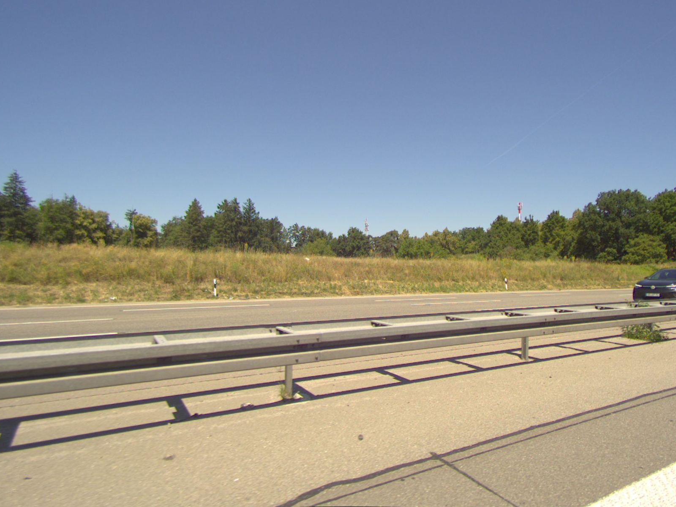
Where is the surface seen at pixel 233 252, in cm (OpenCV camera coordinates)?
(-703, -7, 2846)

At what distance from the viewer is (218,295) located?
23.9 metres

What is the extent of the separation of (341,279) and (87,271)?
601 inches

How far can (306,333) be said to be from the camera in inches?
167

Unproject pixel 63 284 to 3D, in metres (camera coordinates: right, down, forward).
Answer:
(-13.92, 1.51, 21.56)

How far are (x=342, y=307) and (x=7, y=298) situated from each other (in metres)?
16.0

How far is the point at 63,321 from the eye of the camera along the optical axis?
455 inches

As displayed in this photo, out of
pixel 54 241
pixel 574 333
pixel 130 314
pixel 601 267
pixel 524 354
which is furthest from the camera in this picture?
pixel 601 267

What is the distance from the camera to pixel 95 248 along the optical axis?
2447 centimetres

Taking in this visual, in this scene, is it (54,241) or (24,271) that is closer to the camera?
(24,271)

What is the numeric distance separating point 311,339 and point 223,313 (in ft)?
32.4

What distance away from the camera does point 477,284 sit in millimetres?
34862

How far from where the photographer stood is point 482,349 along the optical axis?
687cm

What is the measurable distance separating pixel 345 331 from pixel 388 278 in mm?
27326

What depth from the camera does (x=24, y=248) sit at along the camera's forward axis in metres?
22.9

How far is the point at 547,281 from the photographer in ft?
132

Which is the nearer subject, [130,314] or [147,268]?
[130,314]

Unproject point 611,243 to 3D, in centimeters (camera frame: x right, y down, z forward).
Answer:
(5226, -190, 7791)

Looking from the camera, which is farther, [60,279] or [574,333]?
[60,279]

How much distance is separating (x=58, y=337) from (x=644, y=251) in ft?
278

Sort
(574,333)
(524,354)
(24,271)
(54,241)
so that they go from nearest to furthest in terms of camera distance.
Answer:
(524,354), (574,333), (24,271), (54,241)

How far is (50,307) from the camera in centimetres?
1645

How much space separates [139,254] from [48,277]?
4602 millimetres
